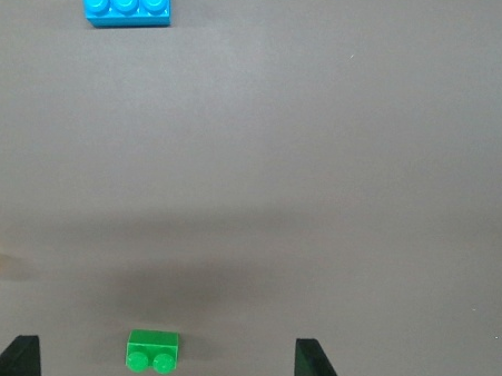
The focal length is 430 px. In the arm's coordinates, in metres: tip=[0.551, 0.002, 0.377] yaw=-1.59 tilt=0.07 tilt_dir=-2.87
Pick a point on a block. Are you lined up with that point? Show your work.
Block: at (125, 6)
Where the gripper would land: (182, 186)
Error right in the image ≈ -0.055 m
Error up in the image ≈ 0.206 m
Image right, in the arm's axes = (cos(yaw), sin(yaw)) = (cos(-1.59), sin(-1.59)) = (-0.019, -1.000)
Image up, in the arm's axes = (-sin(yaw), cos(yaw)) = (1.000, -0.019)
Move = error right × image right + error up × image up = -0.055 × (-0.019, -1.000) + 0.206 × (1.000, -0.019) = (0.207, 0.051) m
Target = tip + move = (0.551, 0.002) + (0.207, 0.051) = (0.758, 0.053) m
Length of the move = √(0.207² + 0.051²) = 0.213 m
Lined up (within 0.02 m)? 0.213 ≥ 0.02, so no
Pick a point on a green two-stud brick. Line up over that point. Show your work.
Green two-stud brick: at (150, 348)
Where the gripper would land: (182, 186)
Error right in the image ≈ -0.044 m
Error up in the image ≈ -0.195 m
Image right, in the arm's axes = (cos(yaw), sin(yaw)) = (cos(-1.59), sin(-1.59)) = (-0.019, -1.000)
Image up, in the arm's axes = (-sin(yaw), cos(yaw)) = (1.000, -0.019)
Move = error right × image right + error up × image up = -0.044 × (-0.019, -1.000) + (-0.195) × (1.000, -0.019) = (-0.194, 0.048) m
Target = tip + move = (0.551, 0.002) + (-0.194, 0.048) = (0.357, 0.050) m
Length of the move = √((-0.194)² + 0.048²) = 0.200 m
Lined up already (within 0.02 m)? 0.200 ≥ 0.02, so no
